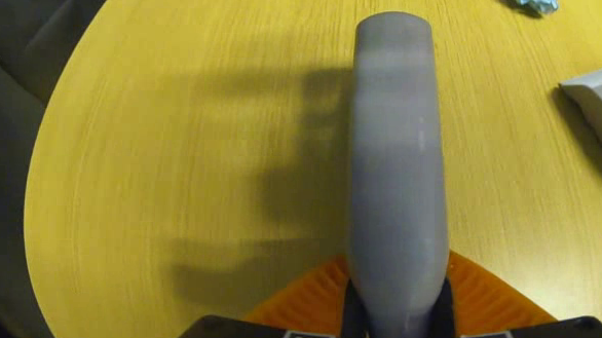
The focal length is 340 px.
Give me the direct distance from the grey broom seen at (x=393, y=140) to the point at (x=551, y=40). Measure in inches. No need to be exact. Format: JSON
Answer: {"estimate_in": 7}
Give me the direct distance from the point at (x=439, y=335) to the point at (x=521, y=194). Measure in inches. No need to be exact. Format: JSON
Answer: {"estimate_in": 4}
Give me the direct distance from the point at (x=300, y=66) to the point at (x=314, y=126). Measure in inches. No need to be exact. Format: JSON
Answer: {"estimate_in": 2}
Give me the direct distance from the point at (x=245, y=41) to the point at (x=598, y=101). Measure in inches. No need to be exact. Format: JSON
Answer: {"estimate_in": 10}
Can you tell me which is farther away, the grey broom seen at (x=393, y=140) or the point at (x=245, y=41)? Format: JSON
Answer: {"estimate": "point at (x=245, y=41)"}
What distance is the point at (x=598, y=101) from the camera at? Measure in inches. No need to be exact. Format: JSON
Answer: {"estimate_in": 5}
Need the closer of the point at (x=551, y=40) and the point at (x=439, y=335) to the camera. Format: JSON
Answer: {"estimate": "point at (x=439, y=335)"}
